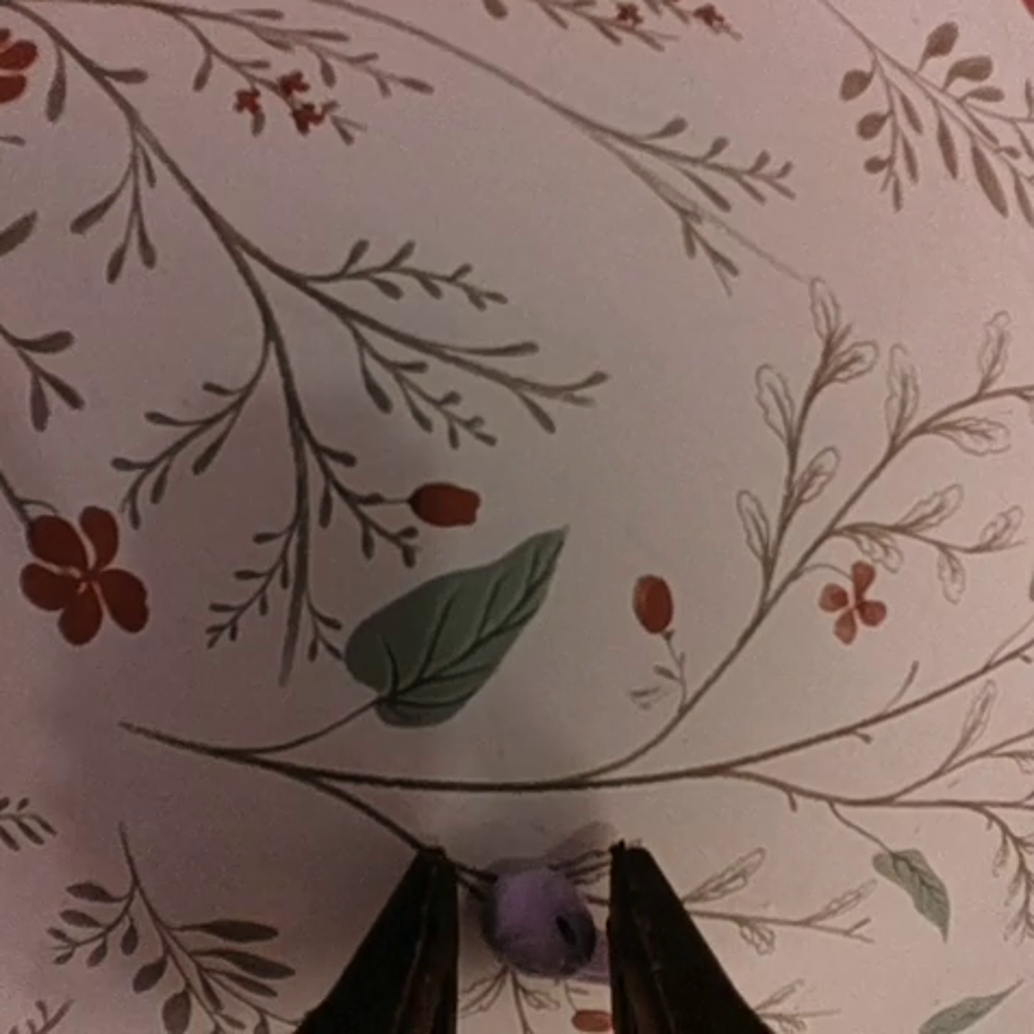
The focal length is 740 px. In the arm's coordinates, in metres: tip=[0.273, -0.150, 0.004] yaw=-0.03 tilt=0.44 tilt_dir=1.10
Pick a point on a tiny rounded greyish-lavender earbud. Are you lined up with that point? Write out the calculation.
Tiny rounded greyish-lavender earbud: pixel (535, 919)
Where the gripper would land: (533, 874)
Offset right in the image: about 0.000 m
Offset up in the image: about -0.006 m
Image right, in the arm's axes = (cos(yaw), sin(yaw)) = (cos(-0.03), sin(-0.03)) = (1.000, -0.030)
Image up, in the arm's axes = (-sin(yaw), cos(yaw)) = (0.030, 1.000)
Move = offset right * image right + offset up * image up = 0.000 * (1.000, -0.030) + (-0.006) * (0.030, 1.000) = (0.000, -0.006) m
Goal = tip + move = (0.273, -0.150) + (0.000, -0.006) = (0.273, -0.156) m
Distance to move = sqrt(0.000^2 + (-0.006)^2) = 0.006 m
Lined up (within 0.02 m)? 0.006 < 0.02, so yes
